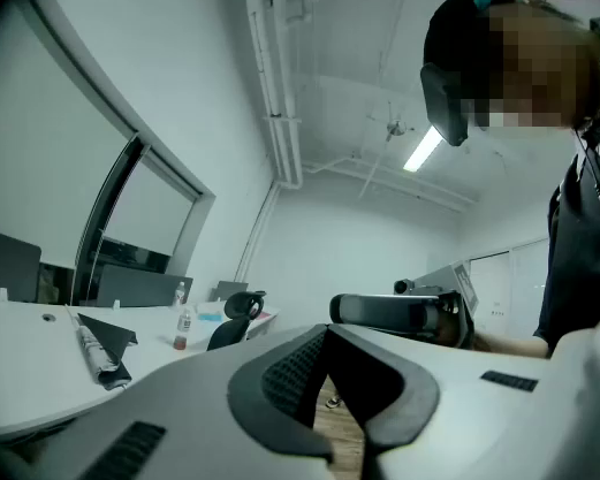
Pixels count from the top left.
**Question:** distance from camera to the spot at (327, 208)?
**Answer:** 2.42 m

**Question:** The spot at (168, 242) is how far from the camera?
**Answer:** 1.22 m

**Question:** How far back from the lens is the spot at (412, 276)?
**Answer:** 2.09 m

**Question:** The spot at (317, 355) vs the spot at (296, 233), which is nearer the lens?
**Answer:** The spot at (317, 355)

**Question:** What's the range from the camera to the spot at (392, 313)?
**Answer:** 0.13 m

